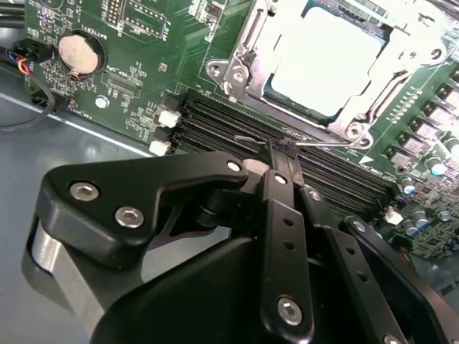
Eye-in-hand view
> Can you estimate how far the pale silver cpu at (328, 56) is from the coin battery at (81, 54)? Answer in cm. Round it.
12 cm
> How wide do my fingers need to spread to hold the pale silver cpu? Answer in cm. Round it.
4 cm
